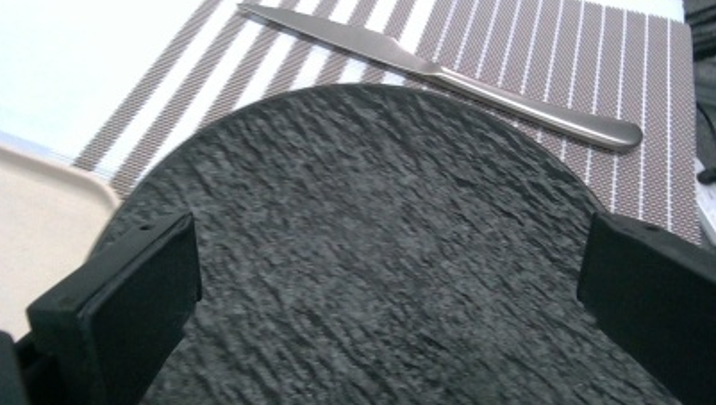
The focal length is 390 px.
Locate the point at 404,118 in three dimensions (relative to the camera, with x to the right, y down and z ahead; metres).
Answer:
(0.021, -0.038, 0.178)

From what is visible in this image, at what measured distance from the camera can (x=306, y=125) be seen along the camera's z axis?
175mm

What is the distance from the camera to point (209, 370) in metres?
0.135

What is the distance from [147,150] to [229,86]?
5.4cm

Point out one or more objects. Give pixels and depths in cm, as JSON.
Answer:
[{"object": "knife", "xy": [438, 72], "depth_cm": 21.1}, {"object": "striped placemat", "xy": [545, 41], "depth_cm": 22.9}, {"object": "tray", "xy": [27, 220], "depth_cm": 17.0}, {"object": "slate plate", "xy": [384, 256], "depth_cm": 15.7}]

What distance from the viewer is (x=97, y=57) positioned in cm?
21.4

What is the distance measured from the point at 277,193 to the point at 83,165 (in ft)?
0.335

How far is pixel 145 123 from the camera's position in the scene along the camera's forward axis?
19.6cm

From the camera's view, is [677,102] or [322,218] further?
[677,102]

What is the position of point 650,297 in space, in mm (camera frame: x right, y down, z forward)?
(55, 18, 74)

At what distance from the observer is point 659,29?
23.6 centimetres

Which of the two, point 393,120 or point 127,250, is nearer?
point 127,250

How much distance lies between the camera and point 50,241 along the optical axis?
0.167 metres

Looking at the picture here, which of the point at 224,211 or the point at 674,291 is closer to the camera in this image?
the point at 674,291

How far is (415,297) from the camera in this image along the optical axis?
151 millimetres

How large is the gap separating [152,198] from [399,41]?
158mm

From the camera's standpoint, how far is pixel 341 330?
145 millimetres

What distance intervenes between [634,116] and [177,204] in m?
0.230
